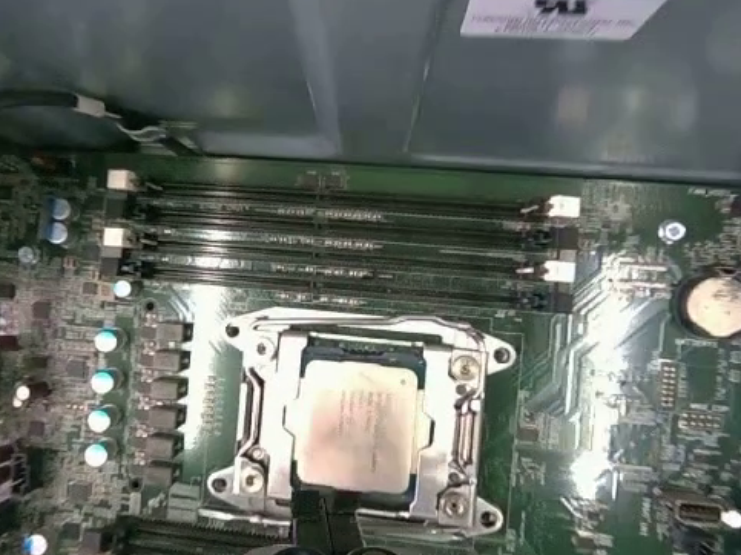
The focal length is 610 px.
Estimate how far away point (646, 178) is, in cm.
20.4
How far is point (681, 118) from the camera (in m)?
0.148
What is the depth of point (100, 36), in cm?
13.4
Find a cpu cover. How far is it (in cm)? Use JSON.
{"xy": [256, 425], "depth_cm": 21.4}
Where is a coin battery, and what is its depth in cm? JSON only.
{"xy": [712, 305], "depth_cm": 19.5}
